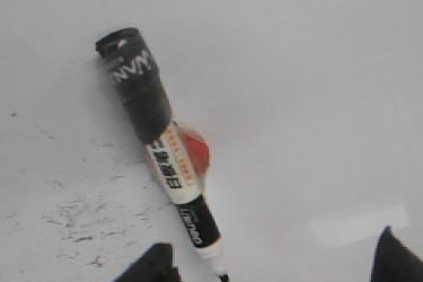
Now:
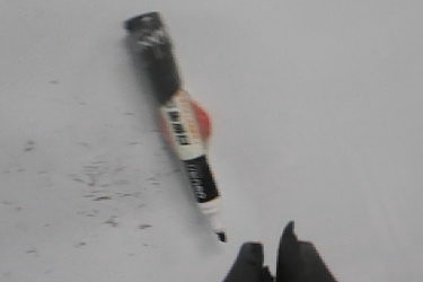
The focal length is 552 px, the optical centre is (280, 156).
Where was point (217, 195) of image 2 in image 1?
[217, 237]
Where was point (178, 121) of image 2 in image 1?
[167, 162]
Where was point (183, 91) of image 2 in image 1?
[171, 126]
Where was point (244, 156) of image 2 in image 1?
[248, 184]
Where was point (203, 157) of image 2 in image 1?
[199, 198]
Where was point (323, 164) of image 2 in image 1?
[340, 188]
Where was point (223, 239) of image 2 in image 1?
[226, 281]
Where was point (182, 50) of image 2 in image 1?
[168, 68]
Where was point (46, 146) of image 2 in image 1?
[11, 186]
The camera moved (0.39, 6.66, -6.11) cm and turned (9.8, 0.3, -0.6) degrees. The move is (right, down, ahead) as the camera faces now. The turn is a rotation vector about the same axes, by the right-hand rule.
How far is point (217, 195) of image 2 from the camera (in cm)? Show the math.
Match in image 1: (217, 237)
Lens distortion: small
Without the rotation = (217, 237) rotated by (-9.8, -0.3, 0.6) degrees = (210, 336)
Shift in y = 336 - 195 = 141 px
Pixels from centre = 336 - 156 = 180 px
Depth = (focal length × move down - pixels from centre × move ahead) / shift = (552 × 6.66 - 180 × (-6.11)) / 141 = (3676.32 - (-1099.8)) / 141 = 4776.12 / 141 = 33.9 cm
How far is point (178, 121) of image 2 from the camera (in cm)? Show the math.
Match in image 1: (167, 162)
Lens distortion: small
Without the rotation = (167, 162) rotated by (-9.8, -0.3, 0.6) degrees = (162, 256)
Shift in y = 256 - 121 = 135 px
Pixels from centre = 256 - 156 = 100 px
Depth = (focal length × move down - pixels from centre × move ahead) / shift = (552 × 6.66 - 100 × (-6.11)) / 135 = (3676.32 - (-611)) / 135 = 4287.32 / 135 = 31.8 cm
